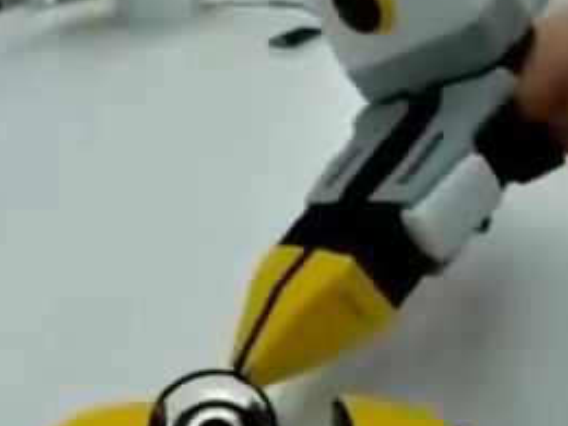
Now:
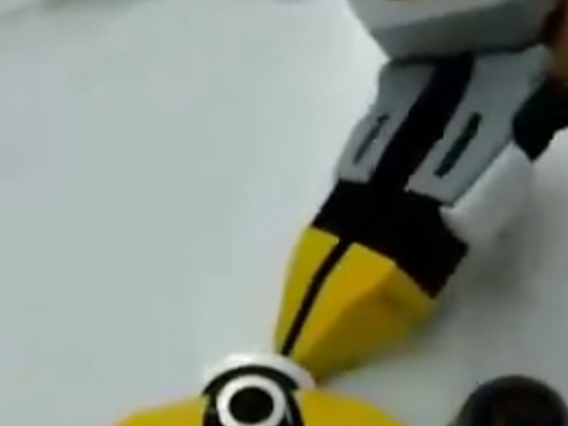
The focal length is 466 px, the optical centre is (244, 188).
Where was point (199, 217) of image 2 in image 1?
[183, 261]
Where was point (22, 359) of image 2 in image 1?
[17, 377]
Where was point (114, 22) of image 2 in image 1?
[116, 65]
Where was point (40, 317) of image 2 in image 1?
[34, 342]
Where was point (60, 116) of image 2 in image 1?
[60, 156]
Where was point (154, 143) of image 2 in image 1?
[146, 189]
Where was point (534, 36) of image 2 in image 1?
moved
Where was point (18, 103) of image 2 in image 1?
[21, 139]
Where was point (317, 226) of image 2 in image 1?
moved
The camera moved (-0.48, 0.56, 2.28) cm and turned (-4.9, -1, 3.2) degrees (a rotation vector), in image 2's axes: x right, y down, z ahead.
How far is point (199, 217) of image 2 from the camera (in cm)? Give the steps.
Match in image 1: (183, 261)
Lens distortion: small
Without the rotation = (183, 261) rotated by (4.9, 1, -3.2) degrees = (195, 224)
Shift in y = 224 - 217 = 7 px, too small to triangulate
Depth ≈ 21.7 cm
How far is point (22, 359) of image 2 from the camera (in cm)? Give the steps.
Match in image 1: (17, 377)
Lens distortion: too large to triangulate
Depth ≈ 15.6 cm
